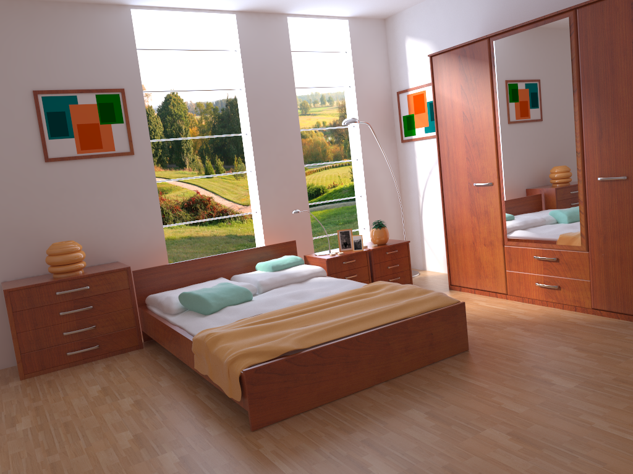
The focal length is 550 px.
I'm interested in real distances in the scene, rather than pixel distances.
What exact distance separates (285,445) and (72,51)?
3319 millimetres

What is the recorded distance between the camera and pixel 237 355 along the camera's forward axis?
104 inches

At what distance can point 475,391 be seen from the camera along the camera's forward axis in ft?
8.84

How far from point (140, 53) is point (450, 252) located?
426 cm

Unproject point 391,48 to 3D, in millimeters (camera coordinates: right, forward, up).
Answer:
(763, 5570, 1919)

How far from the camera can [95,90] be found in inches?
164

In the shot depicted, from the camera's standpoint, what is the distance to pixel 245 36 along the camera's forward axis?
4798 mm

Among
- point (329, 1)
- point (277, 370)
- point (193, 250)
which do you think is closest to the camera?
point (277, 370)

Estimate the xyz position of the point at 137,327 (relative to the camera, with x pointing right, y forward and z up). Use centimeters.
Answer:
(-131, 402, -66)

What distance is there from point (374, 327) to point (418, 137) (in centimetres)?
296

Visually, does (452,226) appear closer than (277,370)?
No

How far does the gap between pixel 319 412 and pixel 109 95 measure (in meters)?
2.97

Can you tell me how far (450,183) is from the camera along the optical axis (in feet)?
14.9

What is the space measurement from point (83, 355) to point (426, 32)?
404 centimetres

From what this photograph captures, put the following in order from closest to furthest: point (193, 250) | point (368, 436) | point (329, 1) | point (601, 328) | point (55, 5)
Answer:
point (368, 436), point (601, 328), point (55, 5), point (329, 1), point (193, 250)

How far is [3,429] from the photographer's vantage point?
288 centimetres

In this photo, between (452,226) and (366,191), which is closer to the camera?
(452,226)

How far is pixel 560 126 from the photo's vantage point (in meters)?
3.62

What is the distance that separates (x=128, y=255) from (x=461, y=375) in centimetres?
276

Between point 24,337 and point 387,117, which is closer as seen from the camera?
point 24,337

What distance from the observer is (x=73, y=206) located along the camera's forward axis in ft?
13.6

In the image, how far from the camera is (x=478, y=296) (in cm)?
443

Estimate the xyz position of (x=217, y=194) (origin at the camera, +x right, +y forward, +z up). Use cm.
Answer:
(-125, 690, 53)
